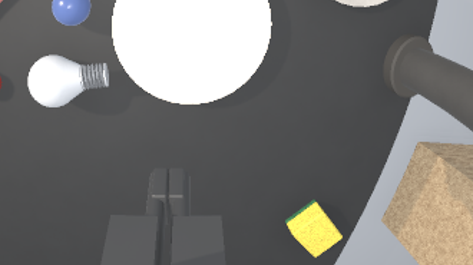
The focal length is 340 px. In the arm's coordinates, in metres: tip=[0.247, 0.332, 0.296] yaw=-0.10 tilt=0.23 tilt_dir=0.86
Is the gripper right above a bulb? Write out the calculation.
Bulb: at (63, 79)
Where the gripper would land: (153, 54)
Error right in the image: about -0.089 m
Error up in the image: about -0.010 m
Image right, in the arm's axes = (cos(yaw), sin(yaw)) = (cos(-0.10), sin(-0.10)) = (0.995, -0.100)
Image up, in the arm's axes = (-sin(yaw), cos(yaw)) = (0.100, 0.995)
Move = error right * image right + error up * image up = -0.089 * (0.995, -0.100) + (-0.010) * (0.100, 0.995) = (-0.090, -0.001) m
Goal = tip + move = (0.247, 0.332) + (-0.090, -0.001) = (0.157, 0.331) m
Distance to move = sqrt((-0.090)^2 + (-0.001)^2) = 0.090 m
Lined up (within 0.02 m)? 0.090 >= 0.02, so no
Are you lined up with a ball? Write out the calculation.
Ball: at (70, 6)
Where the gripper would land: (153, 54)
Error right in the image: about -0.077 m
Error up in the image: about 0.060 m
Image right, in the arm's axes = (cos(yaw), sin(yaw)) = (cos(-0.10), sin(-0.10)) = (0.995, -0.100)
Image up, in the arm's axes = (-sin(yaw), cos(yaw)) = (0.100, 0.995)
Move = error right * image right + error up * image up = -0.077 * (0.995, -0.100) + 0.060 * (0.100, 0.995) = (-0.071, 0.067) m
Goal = tip + move = (0.247, 0.332) + (-0.071, 0.067) = (0.176, 0.399) m
Distance to move = sqrt((-0.071)^2 + 0.067^2) = 0.098 m
Lined up (within 0.02 m)? 0.098 >= 0.02, so no
